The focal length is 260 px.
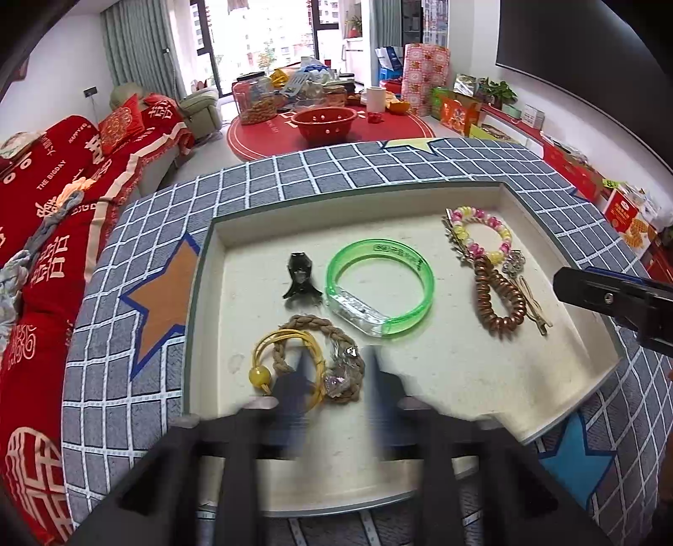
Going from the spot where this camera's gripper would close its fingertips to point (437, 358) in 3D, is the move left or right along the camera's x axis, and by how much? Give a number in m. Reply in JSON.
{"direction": "right", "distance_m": 0.061}

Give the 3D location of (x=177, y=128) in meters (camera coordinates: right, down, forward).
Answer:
(-1.201, -1.180, 1.374)

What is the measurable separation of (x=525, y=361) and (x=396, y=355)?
0.10 metres

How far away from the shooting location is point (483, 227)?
22.4 centimetres

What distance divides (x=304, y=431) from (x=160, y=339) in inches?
5.40

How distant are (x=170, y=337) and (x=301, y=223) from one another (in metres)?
0.15

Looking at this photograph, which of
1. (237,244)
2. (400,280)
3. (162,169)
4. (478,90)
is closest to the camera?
(400,280)

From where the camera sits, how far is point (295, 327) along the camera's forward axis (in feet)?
0.54

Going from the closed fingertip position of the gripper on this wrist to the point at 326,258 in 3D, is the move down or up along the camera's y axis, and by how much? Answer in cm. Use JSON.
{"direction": "up", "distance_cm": 5.8}

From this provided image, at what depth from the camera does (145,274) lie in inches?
8.42

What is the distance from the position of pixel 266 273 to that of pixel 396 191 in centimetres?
13.1

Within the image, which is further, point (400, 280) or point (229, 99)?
point (229, 99)

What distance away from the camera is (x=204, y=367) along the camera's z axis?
14.0cm

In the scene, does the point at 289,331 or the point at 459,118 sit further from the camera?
the point at 459,118

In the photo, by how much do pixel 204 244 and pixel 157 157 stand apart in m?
1.56

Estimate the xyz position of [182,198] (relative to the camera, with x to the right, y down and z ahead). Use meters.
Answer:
(-0.219, -0.125, 0.300)

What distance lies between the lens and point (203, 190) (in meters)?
0.30

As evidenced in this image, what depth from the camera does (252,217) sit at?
0.674 feet

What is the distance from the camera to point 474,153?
13.24 inches

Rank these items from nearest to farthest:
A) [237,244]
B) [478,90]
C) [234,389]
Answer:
[234,389] → [237,244] → [478,90]

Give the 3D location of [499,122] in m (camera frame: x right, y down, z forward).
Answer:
(1.246, -1.288, 1.423)

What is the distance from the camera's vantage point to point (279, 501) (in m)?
0.10

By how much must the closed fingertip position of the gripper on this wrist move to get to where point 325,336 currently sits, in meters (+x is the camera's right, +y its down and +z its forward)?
(-0.009, -0.003, 0.034)

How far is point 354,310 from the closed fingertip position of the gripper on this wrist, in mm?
36

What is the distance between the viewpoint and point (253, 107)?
0.79m

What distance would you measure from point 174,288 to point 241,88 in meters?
1.08

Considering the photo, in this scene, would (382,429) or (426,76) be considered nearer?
(382,429)
